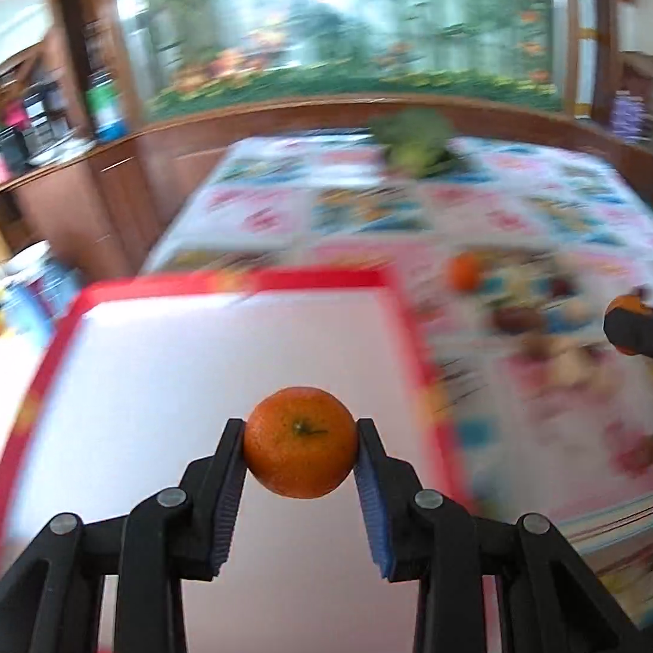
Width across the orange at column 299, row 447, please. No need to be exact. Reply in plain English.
From the image, the width of the orange at column 299, row 447 is estimated at 3 cm.
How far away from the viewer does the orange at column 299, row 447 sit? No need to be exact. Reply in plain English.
Relative to the camera, the orange at column 299, row 447 sits at a depth of 10 cm.
